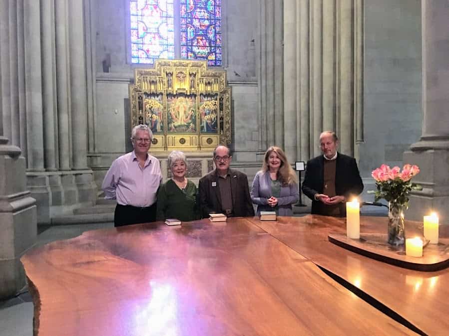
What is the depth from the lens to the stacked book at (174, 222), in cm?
293.2
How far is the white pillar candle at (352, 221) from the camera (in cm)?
226.0
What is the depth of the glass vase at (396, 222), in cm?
205.9
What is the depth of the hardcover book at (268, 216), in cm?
310.2
